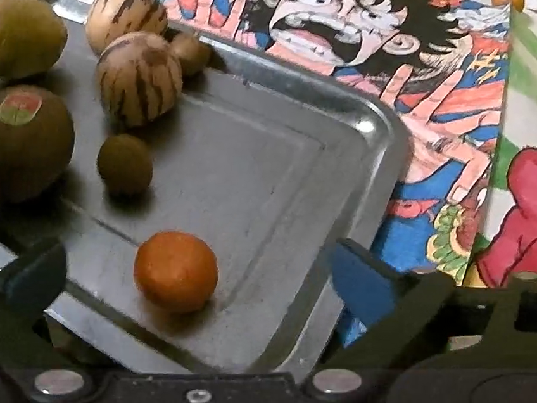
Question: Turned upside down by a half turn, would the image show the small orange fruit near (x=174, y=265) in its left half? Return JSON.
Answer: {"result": "no"}

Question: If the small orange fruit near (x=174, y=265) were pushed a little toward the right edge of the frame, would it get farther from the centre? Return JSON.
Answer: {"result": "no"}

